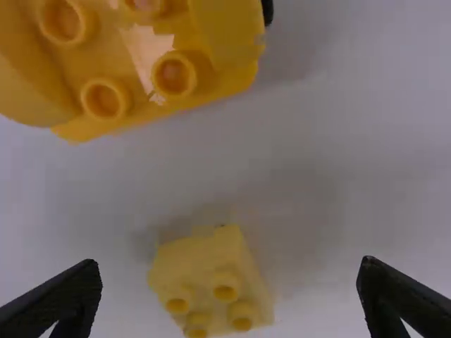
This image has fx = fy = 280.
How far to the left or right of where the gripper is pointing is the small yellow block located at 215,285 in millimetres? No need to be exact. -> left 4 mm
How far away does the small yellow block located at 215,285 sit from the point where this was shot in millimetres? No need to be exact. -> 90 mm
